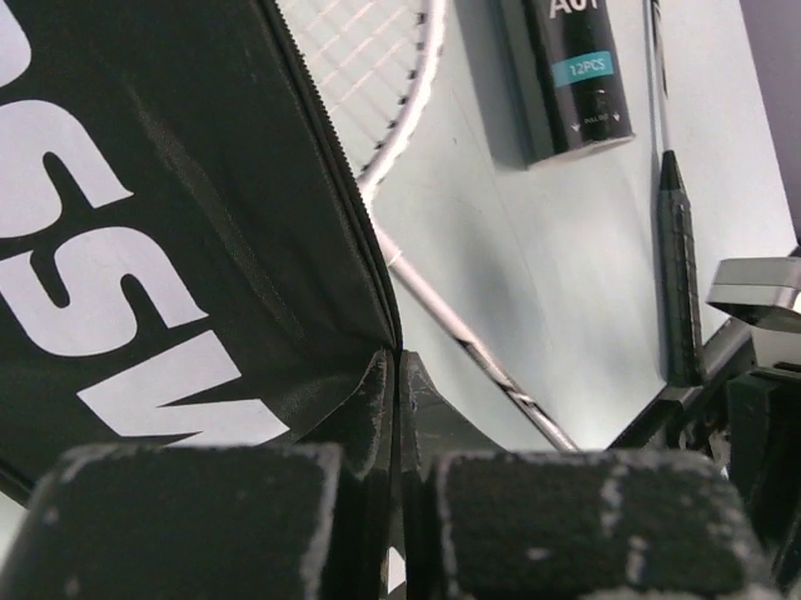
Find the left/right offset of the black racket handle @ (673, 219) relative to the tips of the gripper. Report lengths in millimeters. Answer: 228 right
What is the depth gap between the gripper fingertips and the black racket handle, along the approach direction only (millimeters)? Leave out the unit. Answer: 230
